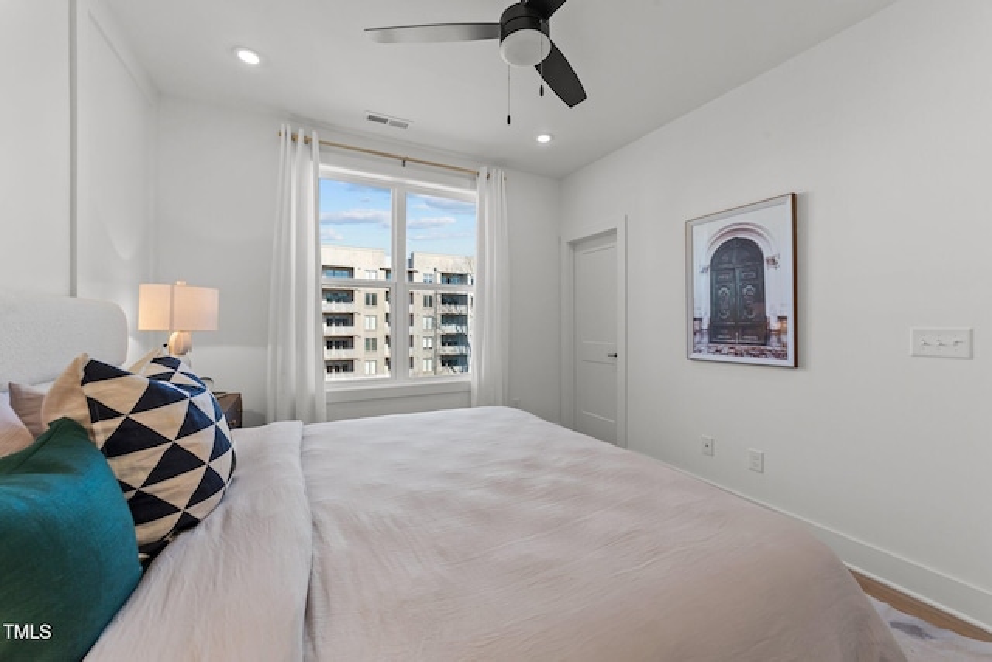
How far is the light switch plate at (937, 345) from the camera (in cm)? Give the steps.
Opposite edges: (910, 343), (972, 343)
Physical size ≈ 26.7 cm
Size in pixels = 972 − 910 = 62 px
Focal length ≈ 410 px
Depth = focal length × physical size / size in pixels = 410 × 26.7 / 62 = 176.6 cm
